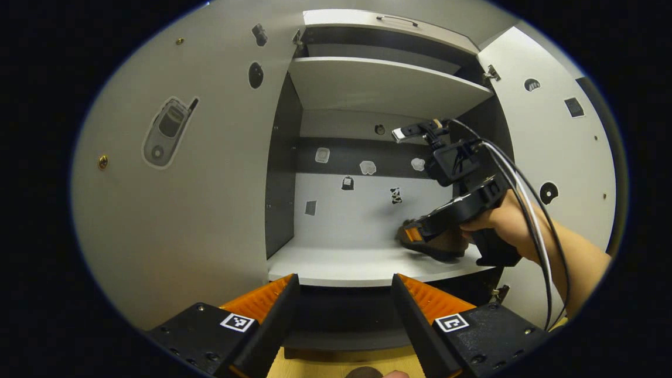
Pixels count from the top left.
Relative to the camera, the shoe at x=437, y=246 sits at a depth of 0.302 meters.
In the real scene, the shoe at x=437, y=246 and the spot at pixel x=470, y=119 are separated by 0.408 meters, point to point.
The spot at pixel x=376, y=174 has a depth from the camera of 0.513 meters.
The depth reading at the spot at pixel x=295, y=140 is 0.472 meters.
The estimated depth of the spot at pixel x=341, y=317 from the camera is 0.353 meters.
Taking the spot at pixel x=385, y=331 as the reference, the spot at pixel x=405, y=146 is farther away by 0.222 meters.
